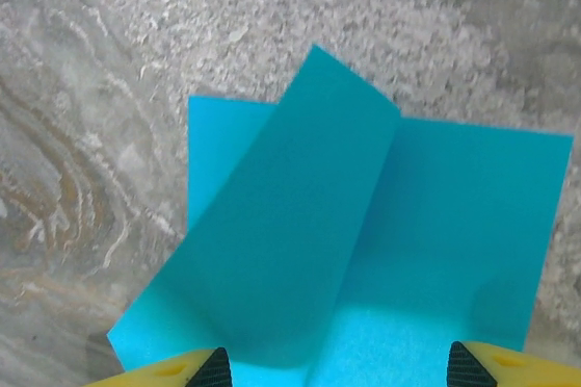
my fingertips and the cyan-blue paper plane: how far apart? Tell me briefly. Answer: Distance from the claw tips to the cyan-blue paper plane is estimated at 3.1 centimeters.
